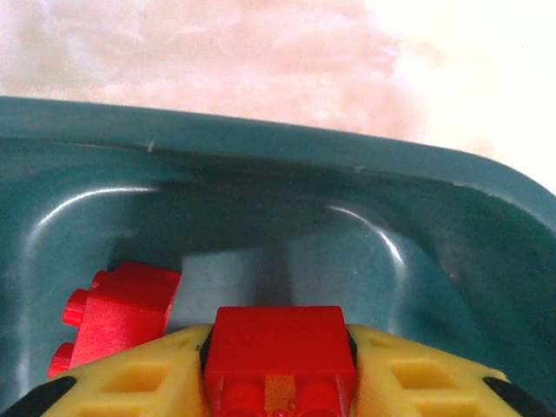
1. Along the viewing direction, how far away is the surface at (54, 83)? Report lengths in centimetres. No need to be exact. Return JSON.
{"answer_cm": 11}
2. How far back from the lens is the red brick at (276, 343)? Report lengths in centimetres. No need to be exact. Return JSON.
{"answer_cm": 8}
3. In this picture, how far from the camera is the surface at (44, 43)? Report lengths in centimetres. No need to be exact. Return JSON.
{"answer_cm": 10}
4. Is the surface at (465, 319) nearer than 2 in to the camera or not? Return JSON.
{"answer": false}
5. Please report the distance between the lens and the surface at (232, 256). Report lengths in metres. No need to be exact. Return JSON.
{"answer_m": 0.12}
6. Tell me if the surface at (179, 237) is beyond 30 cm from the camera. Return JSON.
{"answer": false}
